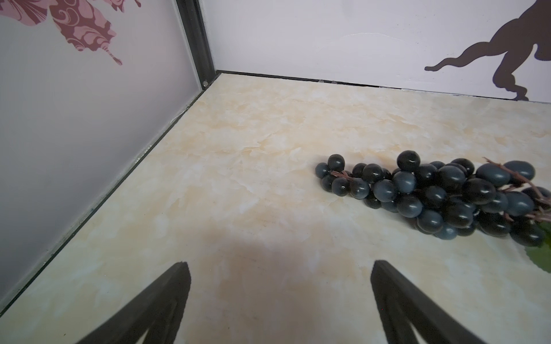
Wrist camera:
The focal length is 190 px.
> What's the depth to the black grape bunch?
I'd estimate 0.155 m.
